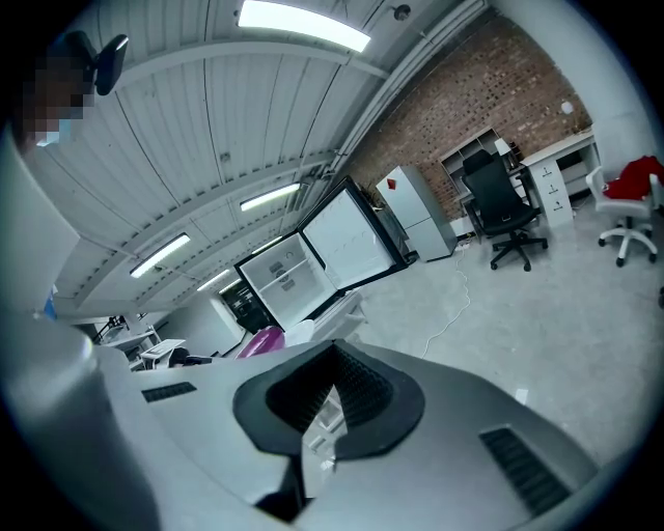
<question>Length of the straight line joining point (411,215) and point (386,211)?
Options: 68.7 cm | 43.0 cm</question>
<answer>68.7 cm</answer>
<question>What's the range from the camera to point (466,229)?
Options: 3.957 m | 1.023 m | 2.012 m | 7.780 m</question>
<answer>2.012 m</answer>
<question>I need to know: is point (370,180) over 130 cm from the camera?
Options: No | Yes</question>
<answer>Yes</answer>
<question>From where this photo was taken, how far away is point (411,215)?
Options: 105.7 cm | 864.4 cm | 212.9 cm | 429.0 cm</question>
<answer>212.9 cm</answer>
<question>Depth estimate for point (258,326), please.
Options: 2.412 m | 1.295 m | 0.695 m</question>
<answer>2.412 m</answer>
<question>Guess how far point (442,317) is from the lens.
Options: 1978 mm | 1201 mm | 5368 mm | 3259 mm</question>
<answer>1201 mm</answer>
